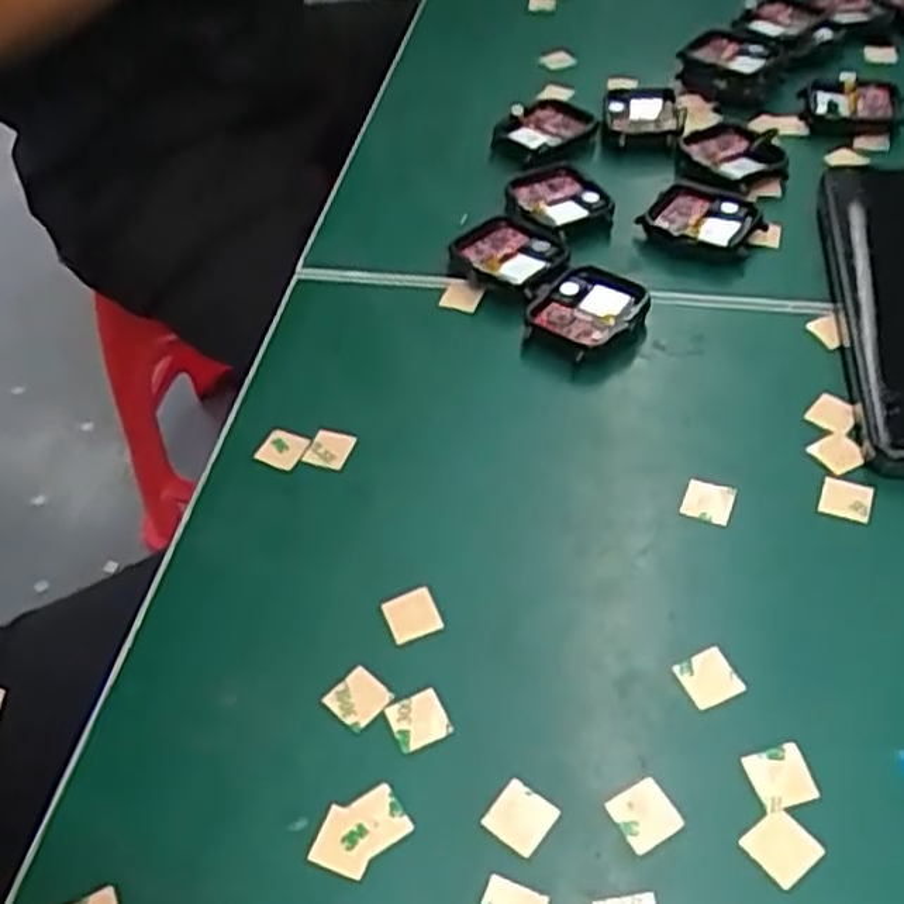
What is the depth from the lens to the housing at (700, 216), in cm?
40.7
